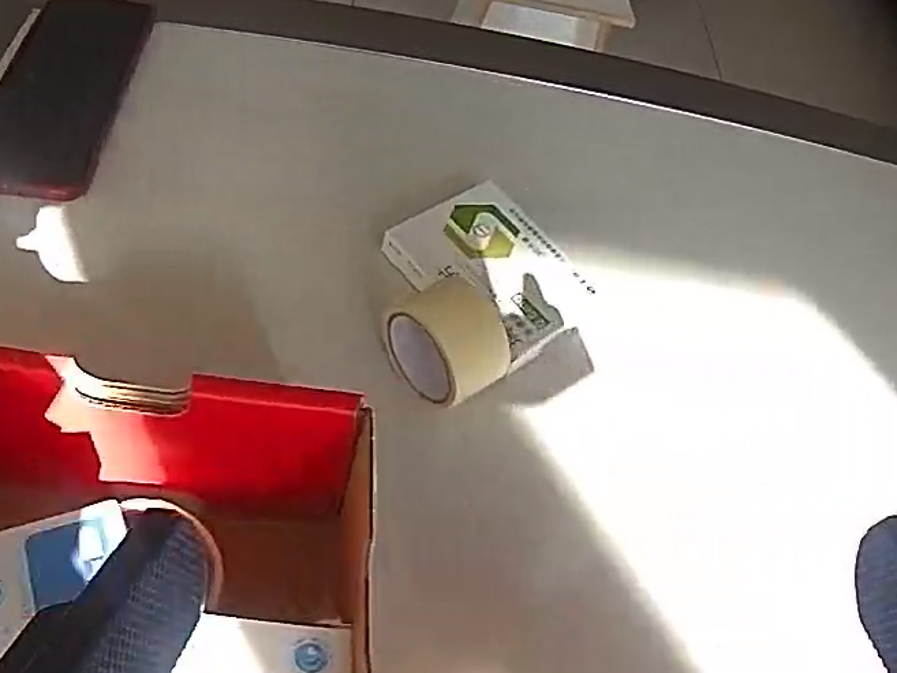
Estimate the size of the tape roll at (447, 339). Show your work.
Physical size: about 4.3 cm
Edge pixels: (420, 292), (476, 391)
Apparent size = sqrt((476 - 420)^2 + (391 - 292)^2) = 114 px
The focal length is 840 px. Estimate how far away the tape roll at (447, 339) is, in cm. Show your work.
Depth = focal length * physical size / apparent size = 840 * 4.3 / 114 = 31.7 cm
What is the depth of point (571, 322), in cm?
37.2
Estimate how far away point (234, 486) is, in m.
0.262
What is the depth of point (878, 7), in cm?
195.8
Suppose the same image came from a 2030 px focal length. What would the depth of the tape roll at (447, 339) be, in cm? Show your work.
Depth = focal length * physical size / apparent size = 2030 * 4.3 / 114 = 76.6 cm
